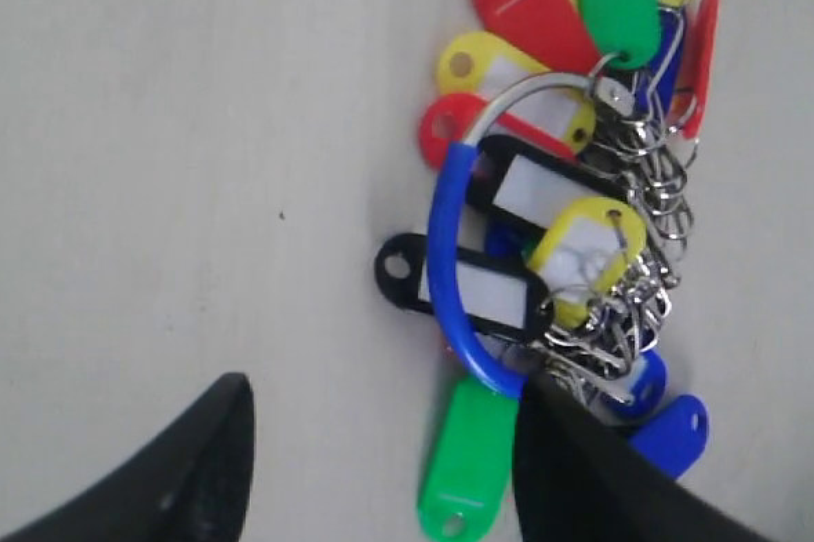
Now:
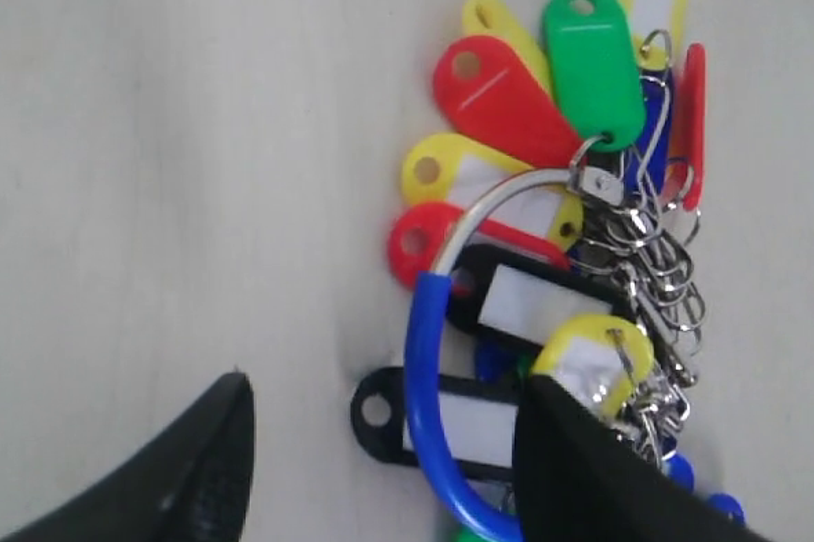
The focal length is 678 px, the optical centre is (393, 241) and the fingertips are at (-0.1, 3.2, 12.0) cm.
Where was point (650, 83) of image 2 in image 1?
[667, 14]
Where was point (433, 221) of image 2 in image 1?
[463, 110]
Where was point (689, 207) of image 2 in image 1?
[688, 136]
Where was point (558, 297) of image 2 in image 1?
[566, 187]
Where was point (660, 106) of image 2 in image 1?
[673, 36]
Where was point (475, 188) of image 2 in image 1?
[502, 83]
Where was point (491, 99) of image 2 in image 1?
[524, 8]
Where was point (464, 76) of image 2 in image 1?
out of view
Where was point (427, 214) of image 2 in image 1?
[457, 103]
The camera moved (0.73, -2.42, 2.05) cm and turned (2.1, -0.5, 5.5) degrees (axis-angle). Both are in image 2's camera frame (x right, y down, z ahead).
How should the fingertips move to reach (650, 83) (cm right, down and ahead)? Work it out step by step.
Match in image 1: (667, 14)
Lens distortion: small
Without the rotation = (667, 14) rotated by (-2.1, 0.5, -5.5) degrees = (649, 15)
Parallax in y = 15 - 83 = -68 px
Pixels from centre = 15 - 241 = -226 px
Depth = (focal length * move down - pixels from centre * move ahead) / parallax = (678 * (-2.42) - (-226) * 2.05) / (-68) = (-1640.76 - (-463.3)) / (-68) = -1177.46 / (-68) = 17.3 cm
Right of the camera = (x - centre x) * depth / focal length = (650 - 393) * 17.3 / 678 = 6.6 cm
Down from the camera = (y - centre y) * depth / focal length = (83 - 241) * 17.3 / 678 = -4.0 cm
Offset = (right, down, depth) - fingertips = (6.6, -4.0, 17.3) - (-0.1, 3.2, 12.0) = (6.7, -7.2, 5.3) cm
If I closed now, would that point be between the fingertips? no
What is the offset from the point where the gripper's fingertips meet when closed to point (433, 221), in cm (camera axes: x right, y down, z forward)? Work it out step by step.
Match in image 1: (463, 110)
Lens distortion: small
Without the rotation = (463, 110) rotated by (-2.1, 0.5, -5.5) degrees = (457, 129)
Parallax in y = 129 - 221 = -92 px
Pixels from centre = 129 - 241 = -112 px
Depth = (focal length * move down - pixels from centre * move ahead) / parallax = (678 * (-2.42) - (-112) * 2.05) / (-92) = (-1640.76 - (-229.6)) / (-92) = -1411.16 / (-92) = 15.3 cm
Right of the camera = (x - centre x) * depth / focal length = (433 - 393) * 15.3 / 678 = 0.9 cm
Down from the camera = (y - centre y) * depth / focal length = (221 - 241) * 15.3 / 678 = -0.5 cm
Offset = (right, down, depth) - fingertips = (0.9, -0.5, 15.3) - (-0.1, 3.2, 12.0) = (1.0, -3.7, 3.3) cm
If I closed now, would that point be between the fingertips? no
